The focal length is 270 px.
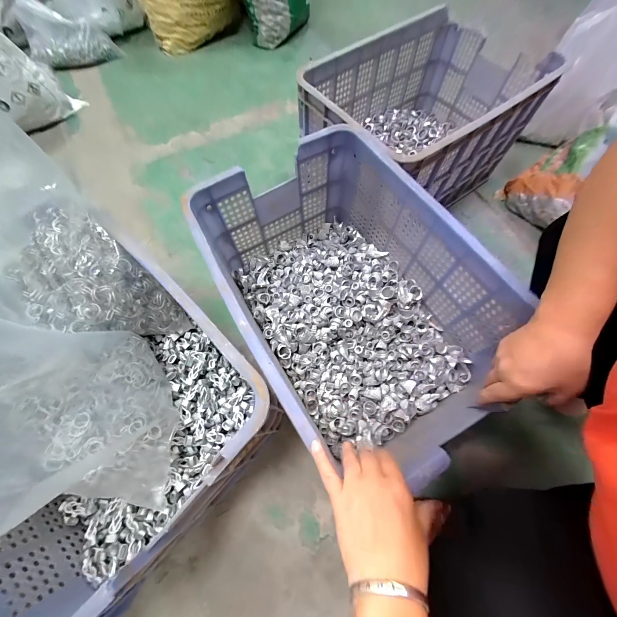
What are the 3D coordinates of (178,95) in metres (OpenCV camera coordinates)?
(-0.510, -0.837, 1.062)

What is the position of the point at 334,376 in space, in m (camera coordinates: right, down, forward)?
(0.051, 0.134, 0.534)

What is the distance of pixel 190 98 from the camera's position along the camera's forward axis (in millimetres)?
1071

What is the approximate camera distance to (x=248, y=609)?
45.1 centimetres

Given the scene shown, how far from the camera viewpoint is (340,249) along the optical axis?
62.4cm

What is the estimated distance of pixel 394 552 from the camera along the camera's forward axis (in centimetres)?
21.4

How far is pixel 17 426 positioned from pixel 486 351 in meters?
0.729

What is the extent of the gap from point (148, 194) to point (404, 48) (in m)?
0.789

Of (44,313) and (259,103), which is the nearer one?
(44,313)

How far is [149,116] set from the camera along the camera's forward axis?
1073mm

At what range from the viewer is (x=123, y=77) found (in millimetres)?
1082

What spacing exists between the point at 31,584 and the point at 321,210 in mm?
739

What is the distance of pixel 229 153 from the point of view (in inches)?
35.12

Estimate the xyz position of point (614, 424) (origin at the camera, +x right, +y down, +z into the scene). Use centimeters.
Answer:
(23.6, 9.0, 20.9)

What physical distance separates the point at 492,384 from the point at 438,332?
0.736 feet

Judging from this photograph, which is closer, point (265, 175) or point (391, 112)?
point (391, 112)

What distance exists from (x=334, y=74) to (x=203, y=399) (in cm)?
72.3

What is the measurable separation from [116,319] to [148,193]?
0.603 meters

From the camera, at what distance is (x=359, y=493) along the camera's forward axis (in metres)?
0.251

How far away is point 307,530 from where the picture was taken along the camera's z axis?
49.4 cm

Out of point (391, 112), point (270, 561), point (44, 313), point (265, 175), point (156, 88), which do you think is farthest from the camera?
point (156, 88)

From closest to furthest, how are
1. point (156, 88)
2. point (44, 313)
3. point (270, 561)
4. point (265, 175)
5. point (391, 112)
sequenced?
point (44, 313) → point (270, 561) → point (391, 112) → point (265, 175) → point (156, 88)

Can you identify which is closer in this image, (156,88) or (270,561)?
(270,561)
